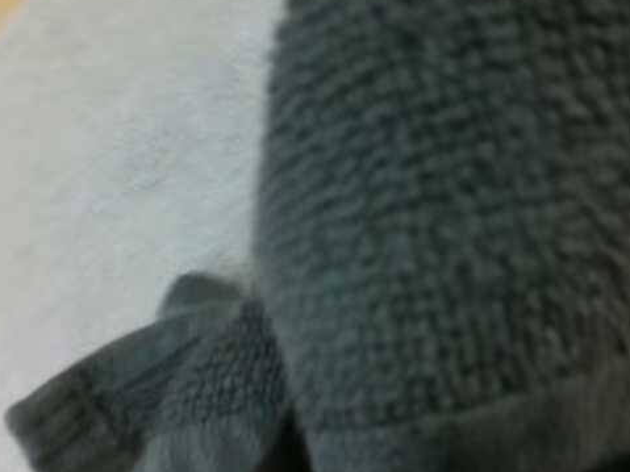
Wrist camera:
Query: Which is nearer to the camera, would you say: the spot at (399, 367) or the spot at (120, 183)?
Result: the spot at (399, 367)
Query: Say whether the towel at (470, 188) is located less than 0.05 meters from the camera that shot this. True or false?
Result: false
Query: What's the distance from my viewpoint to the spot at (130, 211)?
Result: roughly 0.208 meters
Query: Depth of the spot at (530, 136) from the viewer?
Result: roughly 0.091 meters
